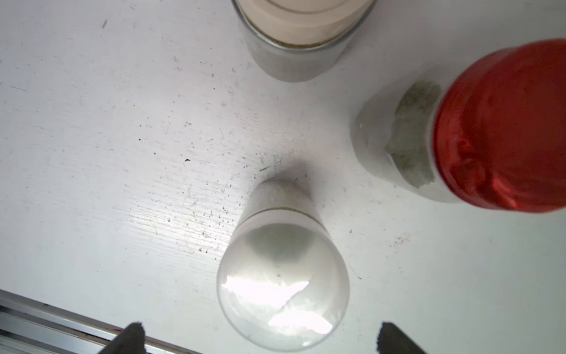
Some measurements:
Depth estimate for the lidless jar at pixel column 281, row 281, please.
114mm
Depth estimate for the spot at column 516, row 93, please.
101mm
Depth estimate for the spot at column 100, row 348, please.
264mm
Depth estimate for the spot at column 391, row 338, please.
87mm
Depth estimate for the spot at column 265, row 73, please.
232mm
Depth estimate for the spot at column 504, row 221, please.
255mm
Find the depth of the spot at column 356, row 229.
253mm
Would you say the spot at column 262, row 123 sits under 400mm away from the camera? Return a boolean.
true
